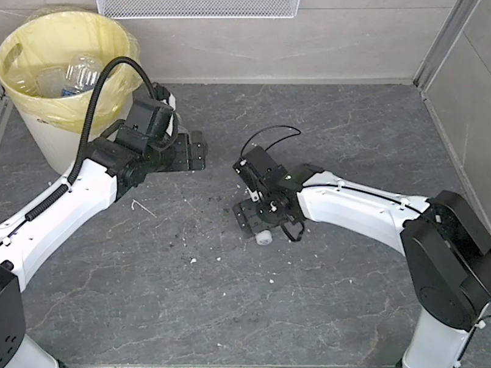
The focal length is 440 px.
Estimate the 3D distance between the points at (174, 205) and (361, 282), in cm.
41.5
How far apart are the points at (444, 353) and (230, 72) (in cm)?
82.6
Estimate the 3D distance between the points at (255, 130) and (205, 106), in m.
0.15
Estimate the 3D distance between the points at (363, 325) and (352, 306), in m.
0.04
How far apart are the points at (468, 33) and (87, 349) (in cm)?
111.7
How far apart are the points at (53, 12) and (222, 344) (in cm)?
74.3
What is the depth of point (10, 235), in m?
0.47
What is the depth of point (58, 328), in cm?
83.0
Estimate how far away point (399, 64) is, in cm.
123.6
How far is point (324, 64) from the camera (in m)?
1.23
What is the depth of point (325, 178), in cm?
65.1
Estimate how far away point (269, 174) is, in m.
0.74
